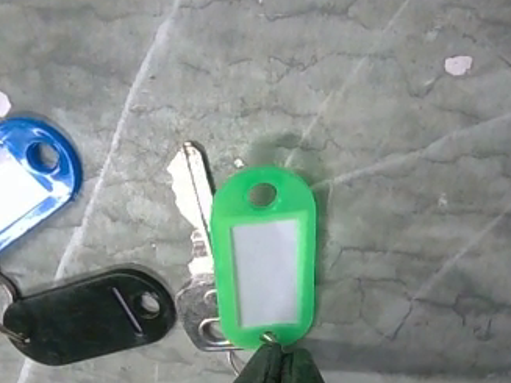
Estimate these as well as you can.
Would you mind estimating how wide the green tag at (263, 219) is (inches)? 0.9 inches.
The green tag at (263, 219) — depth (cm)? 12.8 centimeters.
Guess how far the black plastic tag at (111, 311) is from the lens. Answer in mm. 154 millimeters.
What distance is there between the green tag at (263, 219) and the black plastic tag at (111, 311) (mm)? 52 millimeters.
